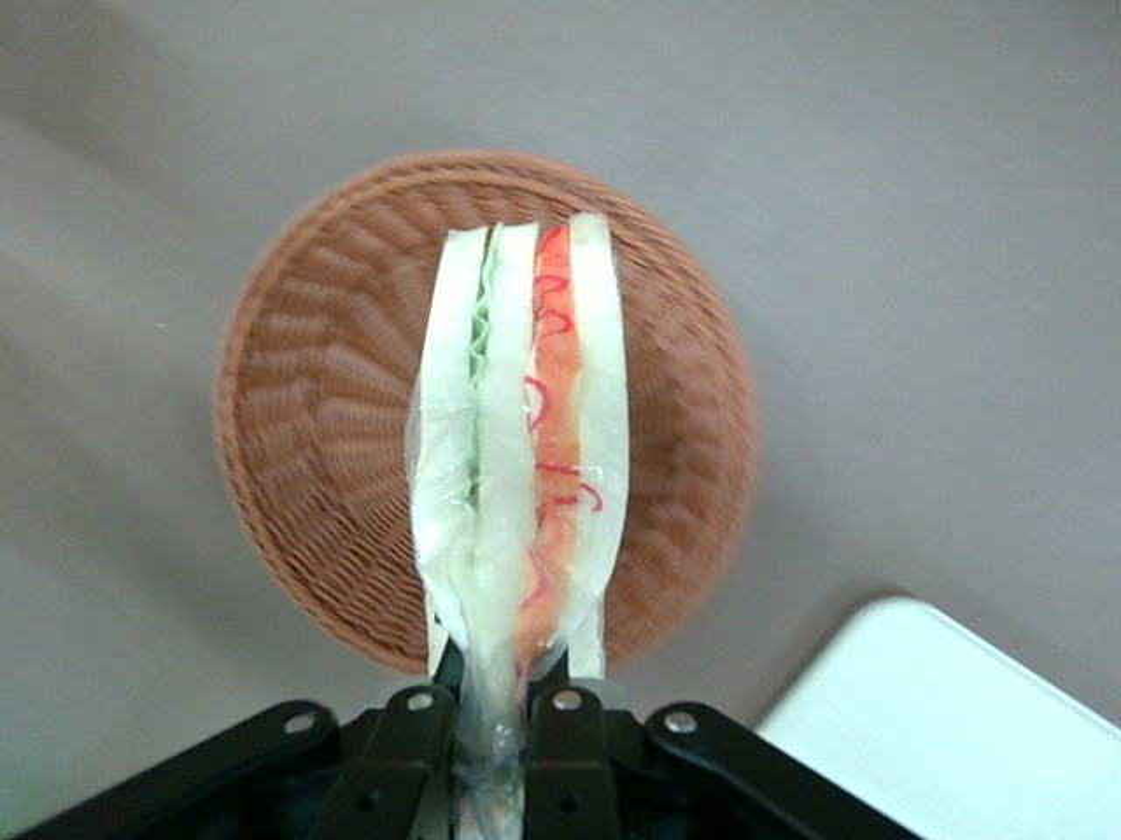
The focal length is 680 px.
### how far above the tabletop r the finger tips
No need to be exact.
249mm

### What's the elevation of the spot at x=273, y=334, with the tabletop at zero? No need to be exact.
41mm

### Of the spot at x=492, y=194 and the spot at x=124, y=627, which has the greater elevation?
the spot at x=492, y=194

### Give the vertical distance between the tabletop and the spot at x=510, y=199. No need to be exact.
45mm

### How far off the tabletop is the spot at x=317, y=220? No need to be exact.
58mm

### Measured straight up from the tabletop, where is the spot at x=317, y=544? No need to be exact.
34mm

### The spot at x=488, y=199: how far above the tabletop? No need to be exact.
42mm

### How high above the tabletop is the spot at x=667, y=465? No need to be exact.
16mm

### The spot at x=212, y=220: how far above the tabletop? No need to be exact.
0mm

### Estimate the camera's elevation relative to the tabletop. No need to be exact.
396mm

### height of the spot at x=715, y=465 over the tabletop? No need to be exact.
47mm

